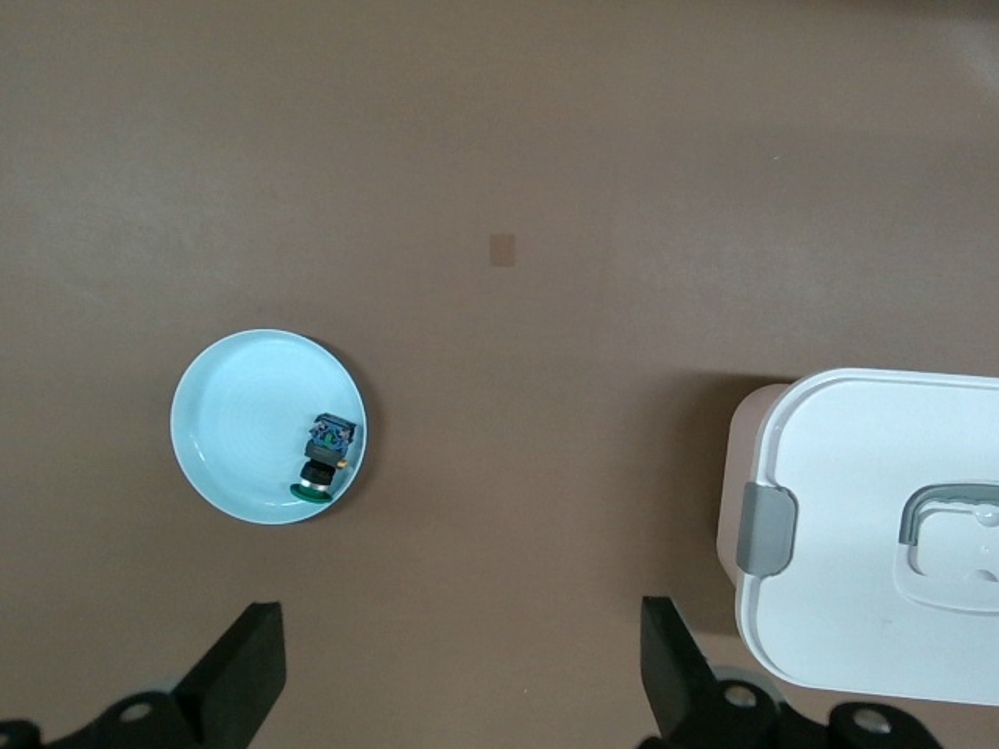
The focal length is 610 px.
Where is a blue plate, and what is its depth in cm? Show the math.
Pixel: (252, 397)
Edge pixels: (170, 426), (366, 426)
Size in the image = 366 - 170 = 196 px
Physical size ≈ 18.4 cm
Depth = focal length * physical size / size in the image = 610 * 18.4 / 196 = 57.3 cm
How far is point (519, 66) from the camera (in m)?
0.552
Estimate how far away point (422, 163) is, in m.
0.561
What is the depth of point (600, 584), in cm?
59.2
